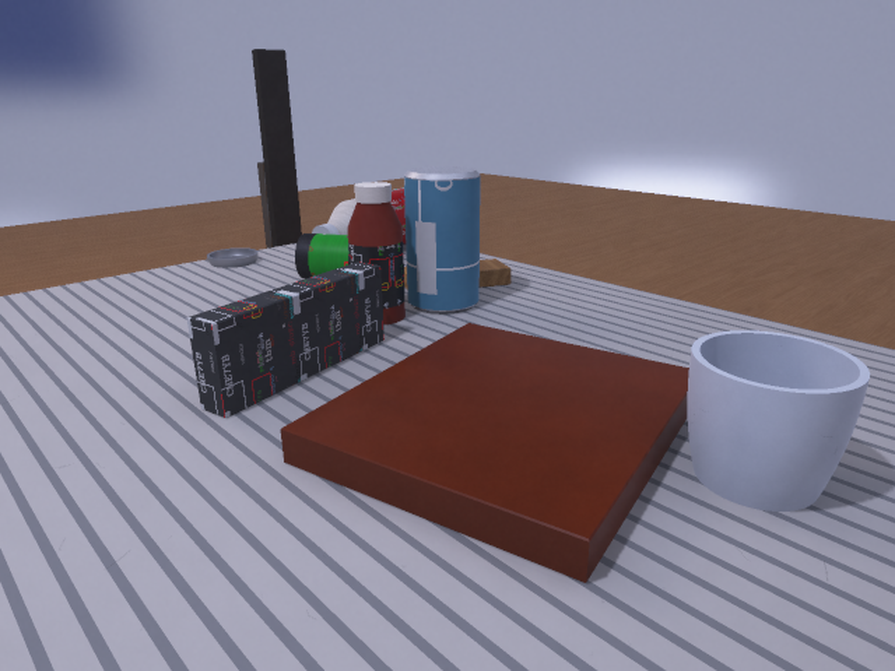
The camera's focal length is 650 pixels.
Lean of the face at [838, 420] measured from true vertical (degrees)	3
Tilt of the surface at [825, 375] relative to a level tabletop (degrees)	88
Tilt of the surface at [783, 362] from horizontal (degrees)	87
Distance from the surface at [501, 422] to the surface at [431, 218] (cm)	25.0
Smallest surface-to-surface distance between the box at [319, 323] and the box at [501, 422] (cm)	6.6
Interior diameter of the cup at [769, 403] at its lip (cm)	6.9
